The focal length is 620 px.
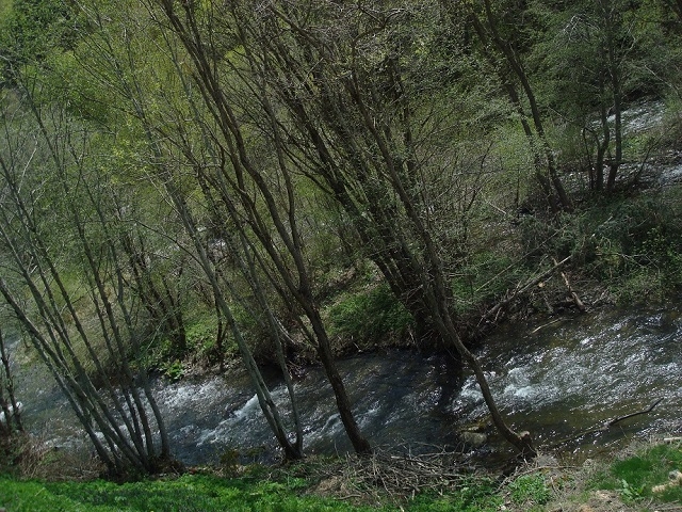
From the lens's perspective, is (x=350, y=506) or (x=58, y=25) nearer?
(x=350, y=506)

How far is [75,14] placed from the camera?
9.84m

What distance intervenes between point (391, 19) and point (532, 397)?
19.7 feet

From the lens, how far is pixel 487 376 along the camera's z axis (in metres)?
10.7

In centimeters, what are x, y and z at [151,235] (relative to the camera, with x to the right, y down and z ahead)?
(-354, -39, 1163)

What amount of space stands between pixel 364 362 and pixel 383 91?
5539 mm

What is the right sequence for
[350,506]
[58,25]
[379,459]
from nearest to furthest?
[350,506], [379,459], [58,25]

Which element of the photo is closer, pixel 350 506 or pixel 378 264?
pixel 350 506

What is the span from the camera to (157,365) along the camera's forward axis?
16594mm

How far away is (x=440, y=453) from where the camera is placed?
7980mm

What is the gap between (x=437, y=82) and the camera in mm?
11375

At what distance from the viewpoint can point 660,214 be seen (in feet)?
39.0

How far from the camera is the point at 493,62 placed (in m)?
14.1

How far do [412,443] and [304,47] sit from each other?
21.2ft

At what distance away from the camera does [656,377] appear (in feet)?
28.7

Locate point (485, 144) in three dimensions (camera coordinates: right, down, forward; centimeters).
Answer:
(281, -217, 1210)

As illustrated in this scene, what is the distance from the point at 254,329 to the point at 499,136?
6.93 metres

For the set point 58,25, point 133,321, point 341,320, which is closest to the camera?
point 58,25

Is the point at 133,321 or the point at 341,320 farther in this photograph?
the point at 341,320

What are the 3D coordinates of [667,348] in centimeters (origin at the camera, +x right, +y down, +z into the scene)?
(494, 139, 940)

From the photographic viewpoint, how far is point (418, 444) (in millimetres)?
9164

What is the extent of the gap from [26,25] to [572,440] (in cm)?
1008

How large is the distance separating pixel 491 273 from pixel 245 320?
5752 mm
